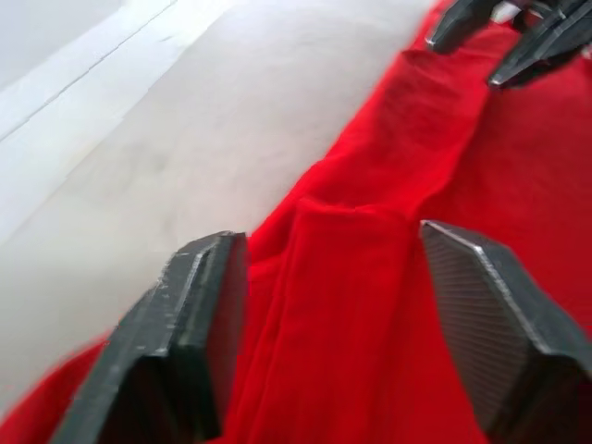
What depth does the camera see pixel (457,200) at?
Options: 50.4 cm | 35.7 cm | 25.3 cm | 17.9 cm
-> 17.9 cm
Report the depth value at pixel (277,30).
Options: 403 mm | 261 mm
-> 261 mm
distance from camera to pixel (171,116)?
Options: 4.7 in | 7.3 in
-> 7.3 in
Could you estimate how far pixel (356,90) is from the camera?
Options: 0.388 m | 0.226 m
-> 0.226 m
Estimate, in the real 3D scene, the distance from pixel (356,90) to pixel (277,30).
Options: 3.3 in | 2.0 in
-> 3.3 in
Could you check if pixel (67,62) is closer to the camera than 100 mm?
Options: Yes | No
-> No
